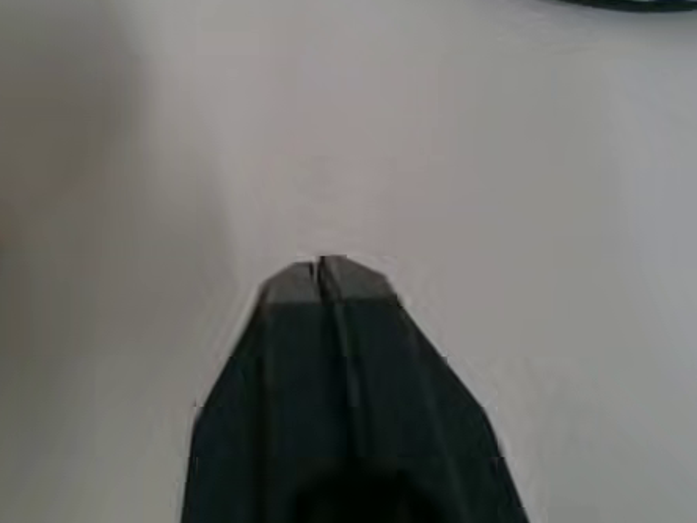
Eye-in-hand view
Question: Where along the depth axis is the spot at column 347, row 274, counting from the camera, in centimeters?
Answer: 8.0 cm

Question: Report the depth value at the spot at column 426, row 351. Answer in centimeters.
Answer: 7.2 cm

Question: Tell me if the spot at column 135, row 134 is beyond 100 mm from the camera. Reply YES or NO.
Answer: YES

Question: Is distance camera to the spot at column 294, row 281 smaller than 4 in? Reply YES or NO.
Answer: YES

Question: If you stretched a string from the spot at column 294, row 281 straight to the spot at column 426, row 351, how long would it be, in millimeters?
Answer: 19 mm

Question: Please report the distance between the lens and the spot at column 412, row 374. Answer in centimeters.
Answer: 6.7 cm

